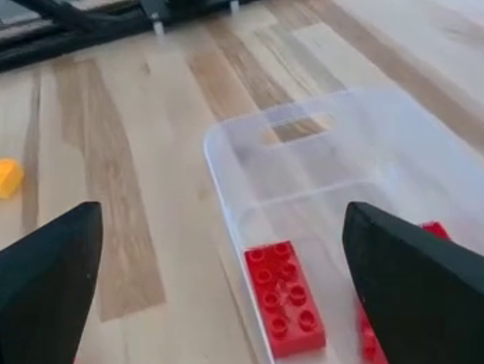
(1) gripper right or left of the red block at (x=290, y=312)?
Solution: left
(2) To narrow the gap to the red block at (x=290, y=312), which vertical direction should the gripper move in the picture?
Solution: down
(3) Would the gripper's fingertips be short of the red block at (x=290, y=312) after a 69 millimetres push forward? Yes or no?
Solution: Yes
